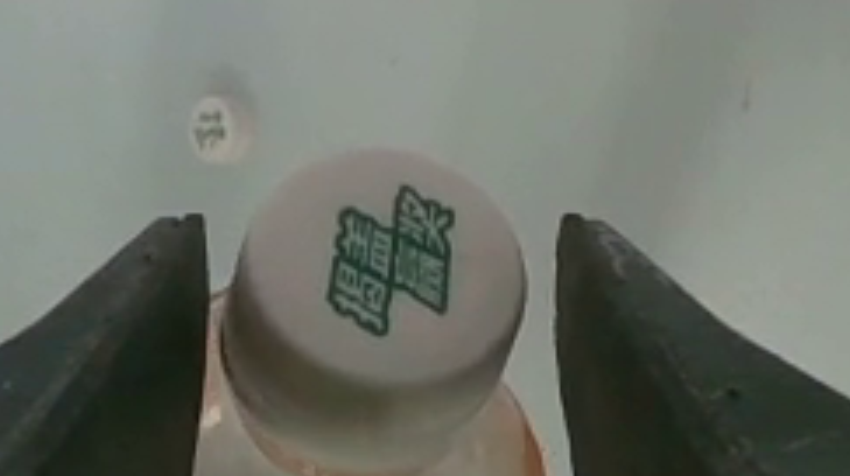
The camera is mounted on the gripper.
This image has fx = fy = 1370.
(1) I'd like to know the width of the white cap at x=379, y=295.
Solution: Approx. 0.028 m
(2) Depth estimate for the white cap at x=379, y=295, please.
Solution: Approx. 0.139 m
